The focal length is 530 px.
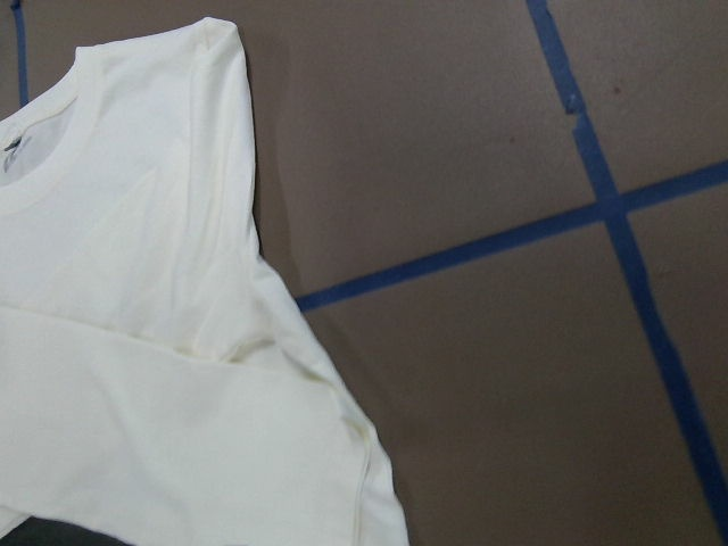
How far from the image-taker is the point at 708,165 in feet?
0.734

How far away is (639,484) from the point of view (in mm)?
218

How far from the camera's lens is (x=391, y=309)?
0.268 meters

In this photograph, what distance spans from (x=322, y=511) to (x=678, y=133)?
24.2 cm

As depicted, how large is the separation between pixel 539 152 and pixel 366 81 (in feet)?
0.345

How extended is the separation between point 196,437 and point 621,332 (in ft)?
0.744

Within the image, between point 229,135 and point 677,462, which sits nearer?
point 677,462

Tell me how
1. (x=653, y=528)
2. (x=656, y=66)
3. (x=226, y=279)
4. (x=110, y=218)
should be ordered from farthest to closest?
(x=110, y=218), (x=226, y=279), (x=656, y=66), (x=653, y=528)

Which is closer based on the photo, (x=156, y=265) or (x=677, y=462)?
(x=677, y=462)

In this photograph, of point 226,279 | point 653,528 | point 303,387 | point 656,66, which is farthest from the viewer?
point 226,279

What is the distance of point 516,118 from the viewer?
25.8 centimetres

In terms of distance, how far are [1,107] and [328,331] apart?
1.119ft

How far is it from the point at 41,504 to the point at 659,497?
350 millimetres

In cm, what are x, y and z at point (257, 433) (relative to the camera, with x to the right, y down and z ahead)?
(-5.8, 8.7, 28.2)

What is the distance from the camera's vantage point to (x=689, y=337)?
0.716 ft

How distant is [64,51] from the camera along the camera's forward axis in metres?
0.395

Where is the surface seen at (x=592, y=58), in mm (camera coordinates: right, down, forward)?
(107, -101, 249)

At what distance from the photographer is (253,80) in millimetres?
324

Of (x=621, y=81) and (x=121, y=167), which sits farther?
(x=121, y=167)

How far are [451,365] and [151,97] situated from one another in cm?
26.5

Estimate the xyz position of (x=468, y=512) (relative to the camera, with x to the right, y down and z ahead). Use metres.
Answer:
(0.047, 0.110, 0.241)

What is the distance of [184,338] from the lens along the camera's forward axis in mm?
310

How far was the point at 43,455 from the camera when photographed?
335 millimetres
